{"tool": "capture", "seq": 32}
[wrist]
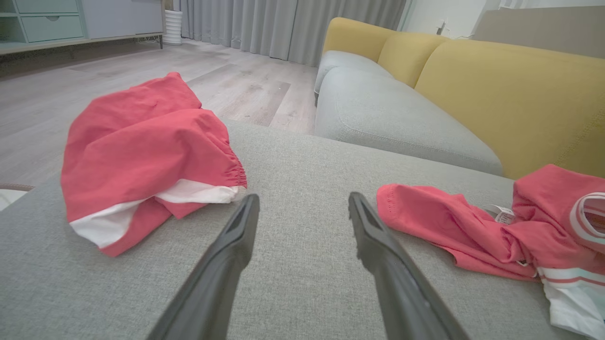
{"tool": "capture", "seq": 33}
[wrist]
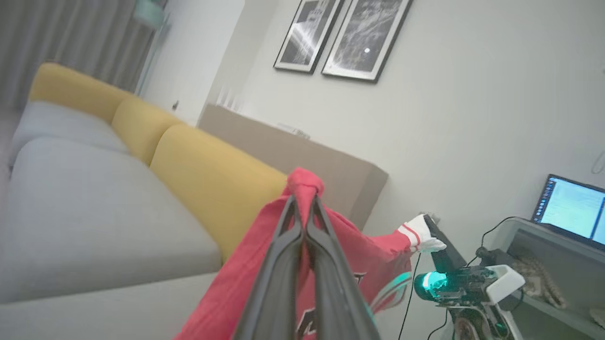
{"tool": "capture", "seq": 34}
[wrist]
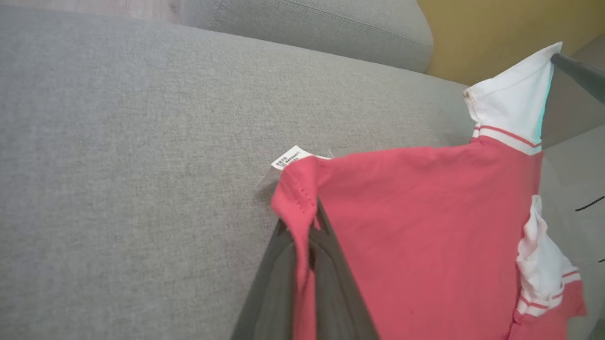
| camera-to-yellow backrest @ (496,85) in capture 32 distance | 34 in |
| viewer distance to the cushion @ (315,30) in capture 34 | 17 in |
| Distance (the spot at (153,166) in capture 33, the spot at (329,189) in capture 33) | 47 in |
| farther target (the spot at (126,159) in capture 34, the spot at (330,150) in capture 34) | the spot at (330,150) in capture 34 |
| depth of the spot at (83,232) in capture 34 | 5 in |
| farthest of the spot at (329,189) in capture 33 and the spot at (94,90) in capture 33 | the spot at (94,90) in capture 33 |
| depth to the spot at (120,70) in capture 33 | 116 in |
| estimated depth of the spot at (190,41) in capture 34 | 8 in |
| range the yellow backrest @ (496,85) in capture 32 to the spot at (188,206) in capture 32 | 45 in |
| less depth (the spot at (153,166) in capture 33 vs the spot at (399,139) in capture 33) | the spot at (399,139) in capture 33 |
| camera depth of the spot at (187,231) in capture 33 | 35 in |
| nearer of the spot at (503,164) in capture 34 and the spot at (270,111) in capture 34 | the spot at (270,111) in capture 34 |
